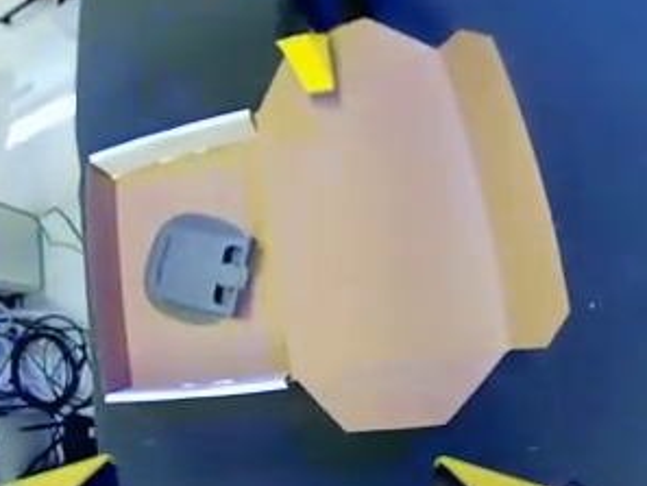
Could you estimate how far the lid near (401,223) is from the camera?
About 278 millimeters from the camera.
Kindly provide the distance between the surface at (44,166) and the lid near (401,223).
Around 1392 millimeters.
Between the surface at (550,256) and the surface at (208,238), how far is it?
My estimate is 234 millimeters.
